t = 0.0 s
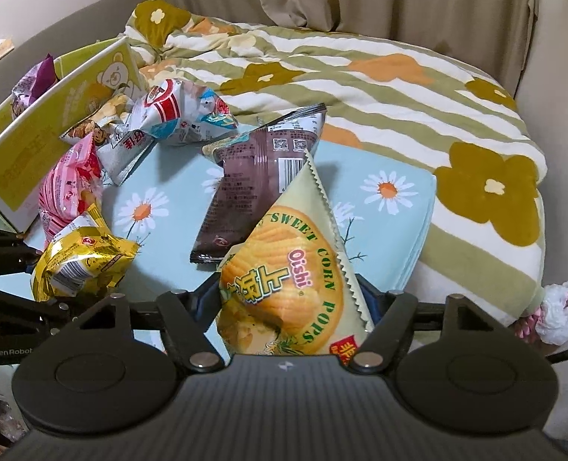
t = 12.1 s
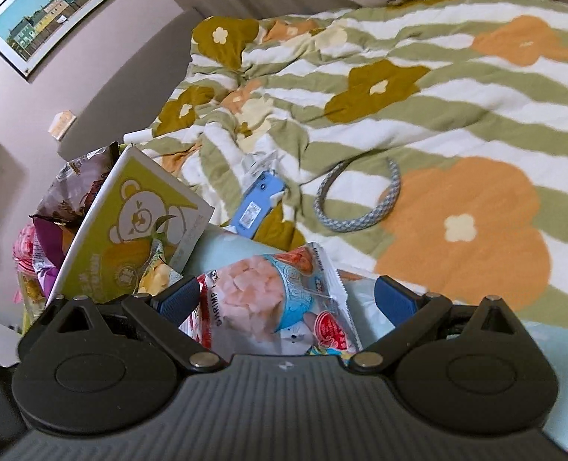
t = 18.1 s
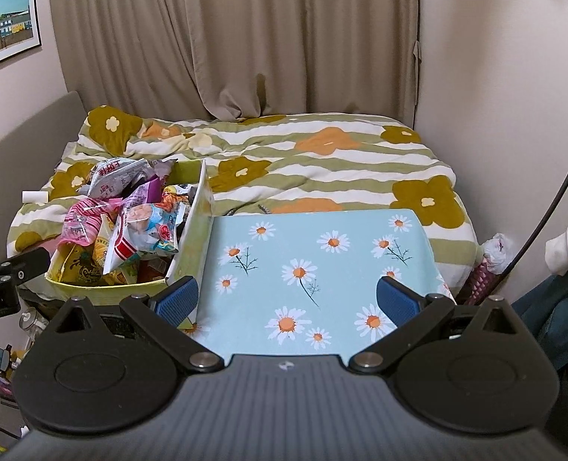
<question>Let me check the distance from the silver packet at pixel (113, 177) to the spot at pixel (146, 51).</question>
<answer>1332 mm.</answer>
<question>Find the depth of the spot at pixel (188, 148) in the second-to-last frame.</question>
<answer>851 mm.</answer>
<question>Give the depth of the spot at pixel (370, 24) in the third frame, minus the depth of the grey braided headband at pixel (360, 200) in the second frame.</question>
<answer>695 mm.</answer>
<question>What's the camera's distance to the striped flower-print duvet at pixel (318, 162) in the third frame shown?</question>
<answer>1044 mm.</answer>
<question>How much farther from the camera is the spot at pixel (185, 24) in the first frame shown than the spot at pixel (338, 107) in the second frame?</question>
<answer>366 mm.</answer>
